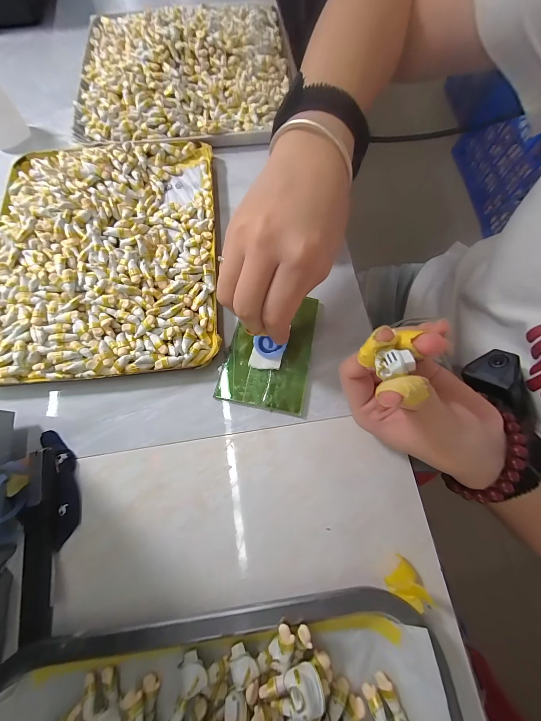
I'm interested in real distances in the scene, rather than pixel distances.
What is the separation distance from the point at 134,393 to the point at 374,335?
0.185 m

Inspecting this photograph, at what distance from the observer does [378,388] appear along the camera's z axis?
131mm

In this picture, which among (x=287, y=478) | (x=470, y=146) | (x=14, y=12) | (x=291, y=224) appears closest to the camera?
(x=291, y=224)

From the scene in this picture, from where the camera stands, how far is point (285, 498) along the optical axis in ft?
0.637

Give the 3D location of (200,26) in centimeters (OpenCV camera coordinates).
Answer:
(-7.9, -37.6, 30.4)

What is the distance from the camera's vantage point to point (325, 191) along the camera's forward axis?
151 millimetres

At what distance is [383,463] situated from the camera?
19.6 cm

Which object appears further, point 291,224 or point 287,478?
point 287,478

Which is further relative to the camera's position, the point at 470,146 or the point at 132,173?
the point at 470,146

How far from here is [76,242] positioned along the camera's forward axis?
0.759ft

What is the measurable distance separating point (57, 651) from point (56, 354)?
0.604ft

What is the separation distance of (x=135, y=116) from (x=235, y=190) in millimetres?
130

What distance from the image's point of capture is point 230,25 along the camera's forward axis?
0.306m

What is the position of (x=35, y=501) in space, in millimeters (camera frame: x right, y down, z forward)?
(-157, 94, 181)

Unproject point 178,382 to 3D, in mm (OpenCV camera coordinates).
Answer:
(-75, 18, 220)

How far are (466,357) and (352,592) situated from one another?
8.91 inches

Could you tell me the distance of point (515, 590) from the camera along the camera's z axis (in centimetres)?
85.1

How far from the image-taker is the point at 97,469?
0.659 ft

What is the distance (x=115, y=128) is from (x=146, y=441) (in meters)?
0.320

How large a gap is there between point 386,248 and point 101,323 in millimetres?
1404

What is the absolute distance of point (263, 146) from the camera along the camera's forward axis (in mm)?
293

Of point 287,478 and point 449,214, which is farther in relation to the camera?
point 449,214

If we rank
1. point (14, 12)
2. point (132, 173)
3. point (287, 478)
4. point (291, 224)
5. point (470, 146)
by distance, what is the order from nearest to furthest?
1. point (291, 224)
2. point (287, 478)
3. point (132, 173)
4. point (14, 12)
5. point (470, 146)
